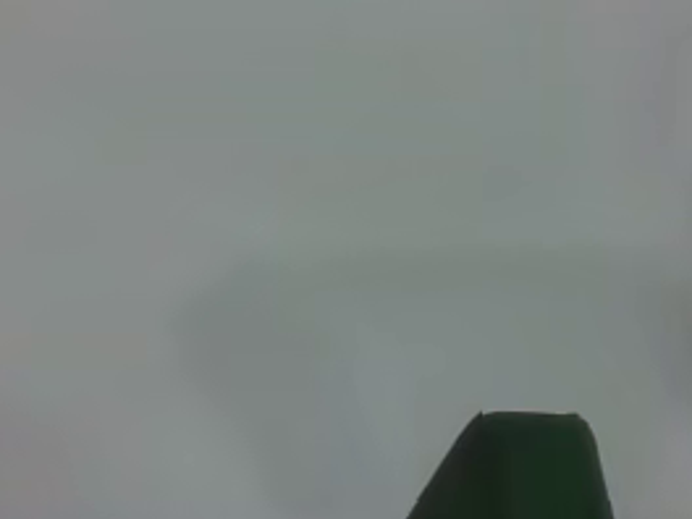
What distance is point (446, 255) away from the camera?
0.324 m

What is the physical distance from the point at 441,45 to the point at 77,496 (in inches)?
5.23

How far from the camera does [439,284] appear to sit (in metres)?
0.320

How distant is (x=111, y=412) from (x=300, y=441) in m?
0.037

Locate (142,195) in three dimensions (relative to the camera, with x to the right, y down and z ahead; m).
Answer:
(-0.042, -0.013, 0.332)

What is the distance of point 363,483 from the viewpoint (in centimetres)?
29.4

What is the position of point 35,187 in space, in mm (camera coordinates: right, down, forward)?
(-65, -15, 332)

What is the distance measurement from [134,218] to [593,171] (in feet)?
0.316

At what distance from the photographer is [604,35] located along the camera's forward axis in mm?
359

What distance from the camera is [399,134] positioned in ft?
1.122

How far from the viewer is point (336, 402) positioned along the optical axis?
30.4 centimetres

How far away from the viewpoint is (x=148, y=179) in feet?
1.096

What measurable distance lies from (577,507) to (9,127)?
18.2 cm

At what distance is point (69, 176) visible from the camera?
0.334 metres

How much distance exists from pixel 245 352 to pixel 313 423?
2.1 cm

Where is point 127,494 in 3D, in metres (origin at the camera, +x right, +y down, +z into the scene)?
(-0.040, 0.043, 0.292)

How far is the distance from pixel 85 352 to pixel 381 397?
0.192ft

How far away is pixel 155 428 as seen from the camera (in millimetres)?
300
